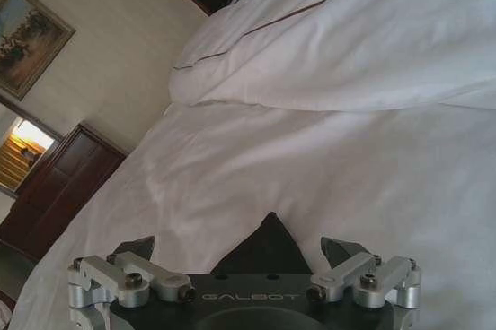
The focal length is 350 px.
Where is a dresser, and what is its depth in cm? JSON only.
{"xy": [73, 169], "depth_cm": 292.0}
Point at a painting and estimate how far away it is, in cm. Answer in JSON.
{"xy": [19, 35], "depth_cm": 304.1}
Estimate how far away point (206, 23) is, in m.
1.581
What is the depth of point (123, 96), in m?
3.389
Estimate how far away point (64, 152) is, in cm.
288.0
